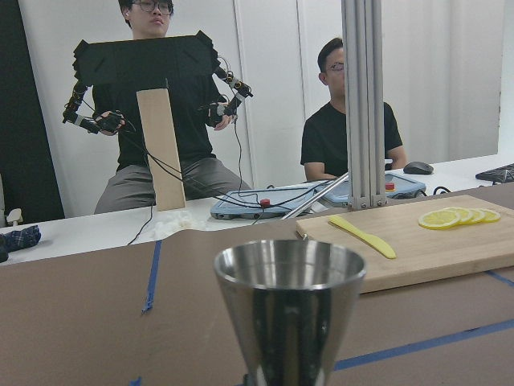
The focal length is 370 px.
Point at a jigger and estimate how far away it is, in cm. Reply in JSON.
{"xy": [290, 291], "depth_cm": 13.0}
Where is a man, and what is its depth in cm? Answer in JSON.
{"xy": [324, 161], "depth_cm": 178.5}
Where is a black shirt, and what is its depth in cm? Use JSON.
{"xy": [324, 140], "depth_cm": 177.7}
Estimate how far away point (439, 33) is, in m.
2.477
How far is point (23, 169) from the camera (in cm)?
216.4
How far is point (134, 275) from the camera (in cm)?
53.7
